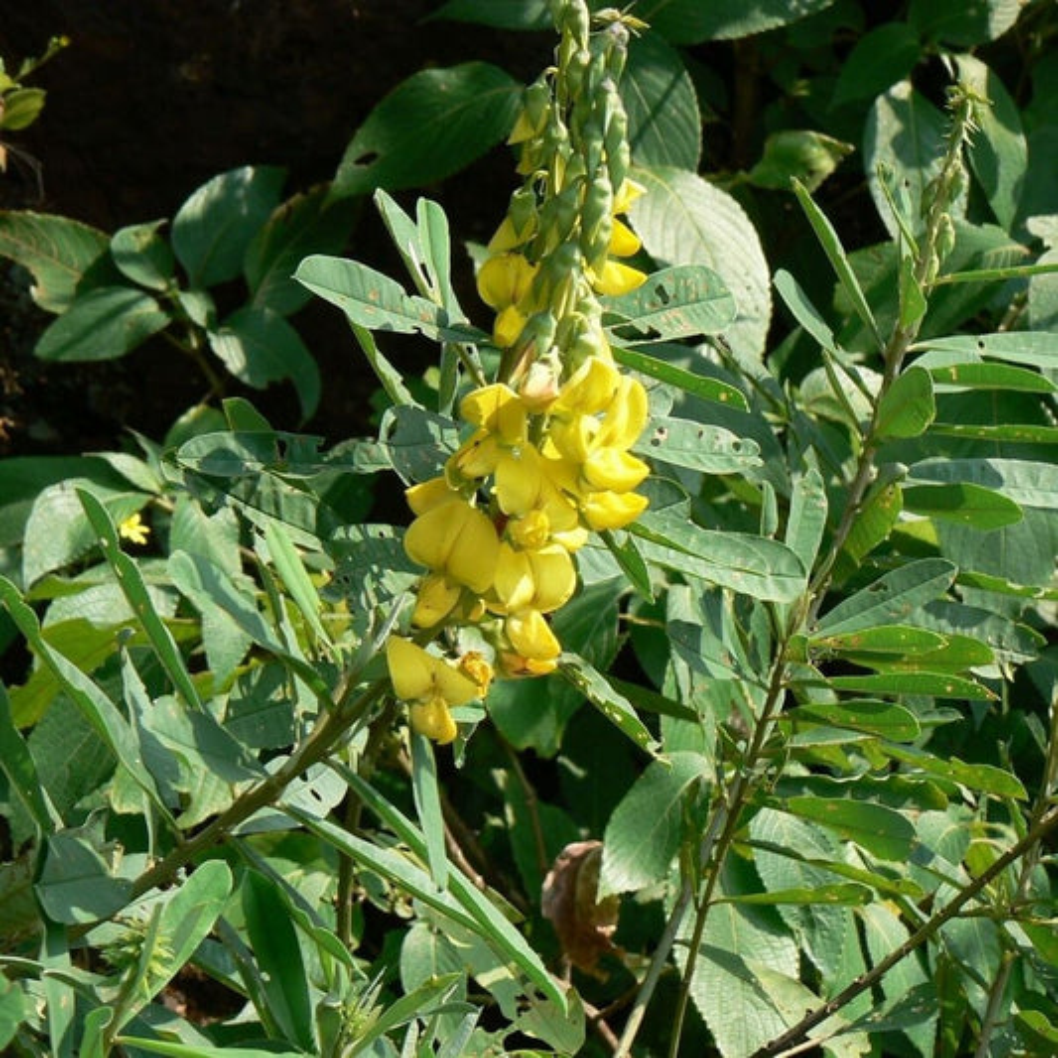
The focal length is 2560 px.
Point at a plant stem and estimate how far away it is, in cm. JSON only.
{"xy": [263, 789], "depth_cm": 57.1}
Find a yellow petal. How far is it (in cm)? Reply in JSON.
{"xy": [612, 509], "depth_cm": 54.0}
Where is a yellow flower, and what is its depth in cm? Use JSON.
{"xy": [427, 687], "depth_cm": 54.2}
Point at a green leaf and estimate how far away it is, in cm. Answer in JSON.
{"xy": [441, 902], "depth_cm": 54.8}
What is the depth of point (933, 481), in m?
0.71
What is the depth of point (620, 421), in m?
0.53
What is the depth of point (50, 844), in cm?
56.8
